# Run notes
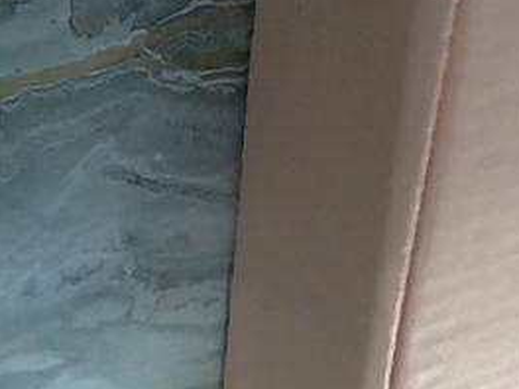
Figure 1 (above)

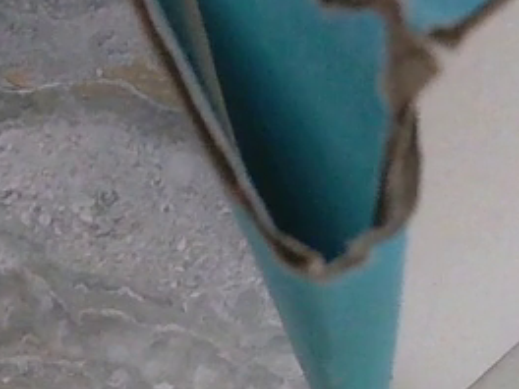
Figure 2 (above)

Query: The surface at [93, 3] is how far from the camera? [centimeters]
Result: From the lens, the surface at [93, 3] is about 27.0 cm away.
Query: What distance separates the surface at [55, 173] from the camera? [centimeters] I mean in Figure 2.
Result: The surface at [55, 173] sits 26.2 cm from the camera.
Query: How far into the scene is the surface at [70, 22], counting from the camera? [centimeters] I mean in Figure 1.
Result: The scene depth at the surface at [70, 22] is 11.4 cm.
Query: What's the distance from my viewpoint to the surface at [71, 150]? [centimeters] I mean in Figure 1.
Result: Looking through the camera, the surface at [71, 150] is about 12.1 cm away.
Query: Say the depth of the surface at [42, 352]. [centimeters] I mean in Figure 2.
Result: The surface at [42, 352] has a depth from the camera of 25.7 cm.
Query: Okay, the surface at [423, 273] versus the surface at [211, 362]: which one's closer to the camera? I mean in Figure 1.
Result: Of the two, the surface at [423, 273] and the surface at [211, 362], the one nearest the camera is the surface at [423, 273].
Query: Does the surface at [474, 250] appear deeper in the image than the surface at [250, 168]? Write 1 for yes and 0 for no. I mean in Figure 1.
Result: 0
